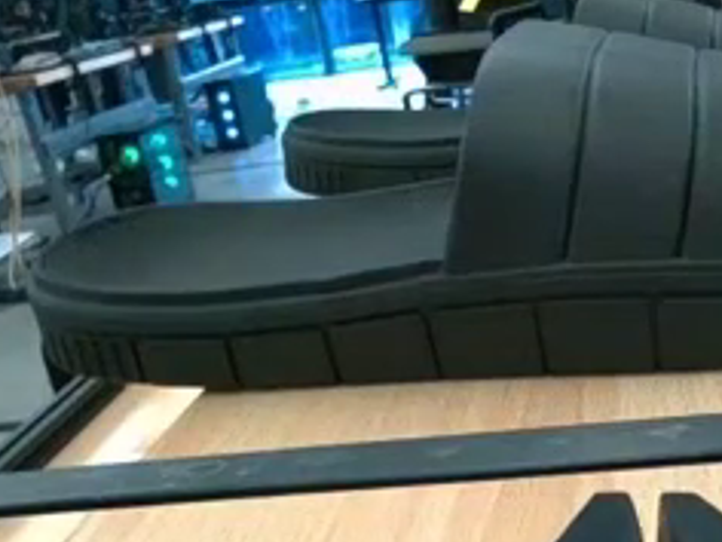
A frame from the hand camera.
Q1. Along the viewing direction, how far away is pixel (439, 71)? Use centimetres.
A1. About 127.9 centimetres

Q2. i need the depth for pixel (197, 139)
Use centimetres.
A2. About 503.6 centimetres

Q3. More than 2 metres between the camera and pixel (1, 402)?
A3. Yes

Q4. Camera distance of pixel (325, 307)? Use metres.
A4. About 0.203 metres

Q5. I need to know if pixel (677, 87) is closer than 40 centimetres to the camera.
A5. Yes

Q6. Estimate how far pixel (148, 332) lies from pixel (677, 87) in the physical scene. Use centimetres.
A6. About 11.8 centimetres

